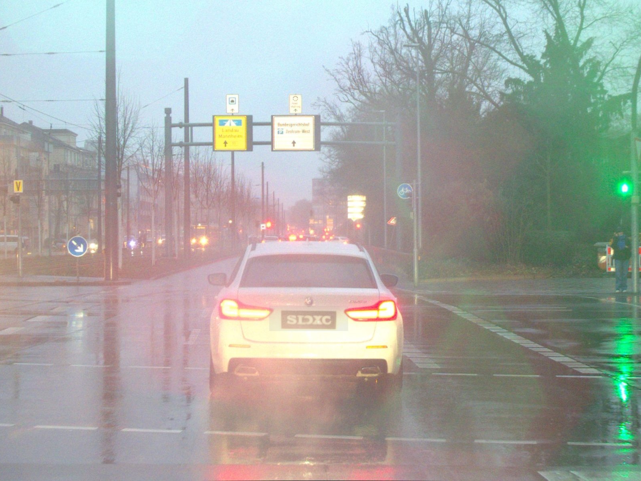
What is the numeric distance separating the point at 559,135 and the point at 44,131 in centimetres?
2574

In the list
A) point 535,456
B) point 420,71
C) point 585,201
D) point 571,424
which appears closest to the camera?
point 535,456

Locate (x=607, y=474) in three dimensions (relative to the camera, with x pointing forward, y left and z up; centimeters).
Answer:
(920, -192, -155)

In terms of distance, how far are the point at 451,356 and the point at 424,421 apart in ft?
2.02

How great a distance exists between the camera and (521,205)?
51563 mm

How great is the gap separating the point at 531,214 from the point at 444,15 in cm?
1390

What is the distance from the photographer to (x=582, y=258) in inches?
1974

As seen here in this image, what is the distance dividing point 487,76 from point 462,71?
7.20 feet

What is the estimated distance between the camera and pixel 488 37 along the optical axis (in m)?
65.2

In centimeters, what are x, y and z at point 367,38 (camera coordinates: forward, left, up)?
(6484, -222, 949)

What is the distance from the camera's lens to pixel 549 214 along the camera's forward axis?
5810 cm

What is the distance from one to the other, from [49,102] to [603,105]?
26551 mm

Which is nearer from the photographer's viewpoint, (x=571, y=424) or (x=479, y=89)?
(x=571, y=424)

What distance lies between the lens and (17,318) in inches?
1585

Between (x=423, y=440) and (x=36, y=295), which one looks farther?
(x=36, y=295)

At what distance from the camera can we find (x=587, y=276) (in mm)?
49816

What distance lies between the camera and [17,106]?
4452 cm

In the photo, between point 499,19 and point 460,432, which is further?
point 499,19

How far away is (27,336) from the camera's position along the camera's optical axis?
133 ft

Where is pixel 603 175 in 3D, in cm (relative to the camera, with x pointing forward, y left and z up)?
(5890, -1215, 277)

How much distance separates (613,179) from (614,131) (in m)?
2.81

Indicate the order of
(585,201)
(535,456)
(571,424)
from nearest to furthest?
1. (535,456)
2. (571,424)
3. (585,201)

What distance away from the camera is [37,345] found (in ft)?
147
